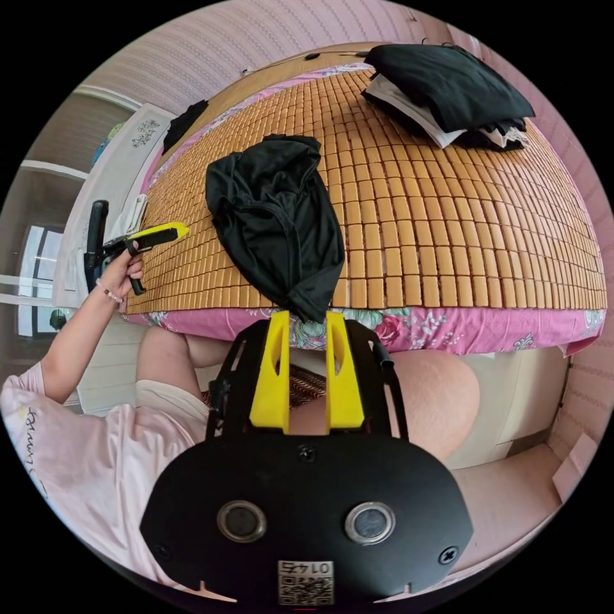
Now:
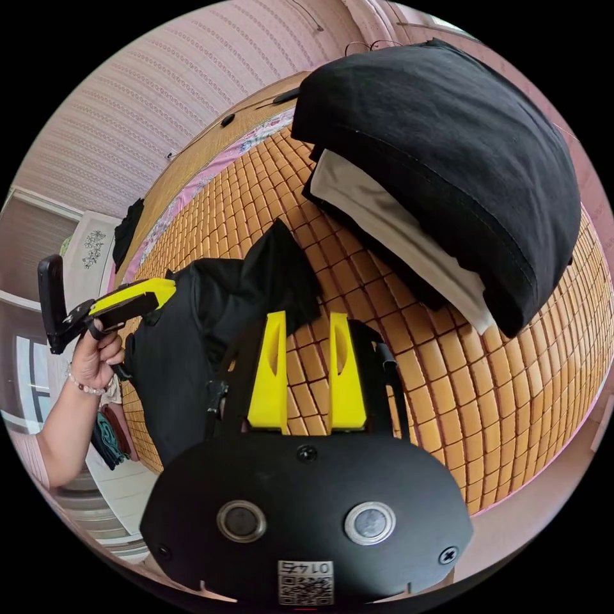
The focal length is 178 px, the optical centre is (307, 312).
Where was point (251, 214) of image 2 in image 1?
[325, 100]
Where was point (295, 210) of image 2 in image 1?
[354, 104]
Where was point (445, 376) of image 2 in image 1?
[423, 162]
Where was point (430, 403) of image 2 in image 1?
[413, 170]
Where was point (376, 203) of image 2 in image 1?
[394, 93]
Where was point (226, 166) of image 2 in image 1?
[308, 80]
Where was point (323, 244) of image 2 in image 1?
[366, 113]
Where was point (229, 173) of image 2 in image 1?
[310, 84]
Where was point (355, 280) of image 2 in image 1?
[379, 124]
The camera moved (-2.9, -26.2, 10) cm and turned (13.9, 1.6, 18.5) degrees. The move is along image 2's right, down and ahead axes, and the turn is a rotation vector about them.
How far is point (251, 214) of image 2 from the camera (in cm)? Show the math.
Same point in image 1: (325, 100)
Lens distortion: too large to triangulate
Depth by eye: about 24.5 cm
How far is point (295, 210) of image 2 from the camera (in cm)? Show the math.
Same point in image 1: (354, 104)
Lens distortion: too large to triangulate
Depth by eye: about 21.2 cm
